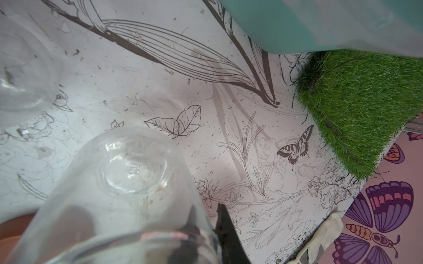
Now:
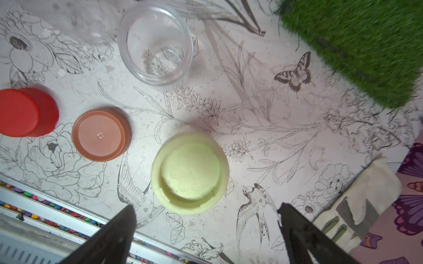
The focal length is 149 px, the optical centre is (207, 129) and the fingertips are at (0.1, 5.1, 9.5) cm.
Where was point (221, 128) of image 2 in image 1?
[214, 210]
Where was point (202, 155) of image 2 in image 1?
out of view
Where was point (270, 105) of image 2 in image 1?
[268, 180]
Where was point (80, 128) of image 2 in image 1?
out of view
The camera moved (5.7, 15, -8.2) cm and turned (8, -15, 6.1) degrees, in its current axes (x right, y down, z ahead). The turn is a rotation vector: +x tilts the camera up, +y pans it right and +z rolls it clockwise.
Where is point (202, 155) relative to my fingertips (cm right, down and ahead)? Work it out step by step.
In image 1: out of view, so can't triangulate
Estimated depth ≈ 15.9 cm
Right of the camera ≈ -0.6 cm
Down from the camera ≈ 2.6 cm
Offset = (right, down, depth) - fingertips = (-0.6, 2.6, 15.9) - (0.1, 5.1, 9.5) = (-0.7, -2.5, 6.4) cm
Would the fingertips close on that exact spot? no
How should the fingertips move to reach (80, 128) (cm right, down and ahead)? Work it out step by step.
In image 1: out of view, so can't triangulate
Estimated depth ≈ 23.5 cm
Right of the camera = (x - centre x) · depth / focal length = (80 - 207) · 23.5 / 149 = -20.0 cm
Down from the camera = (y - centre y) · depth / focal length = (128 - 129) · 23.5 / 149 = -0.2 cm
Offset = (right, down, depth) - fingertips = (-20.0, -0.2, 23.5) - (0.1, 5.1, 9.5) = (-20.1, -5.3, 14.0) cm
Would the fingertips close on that exact spot? no
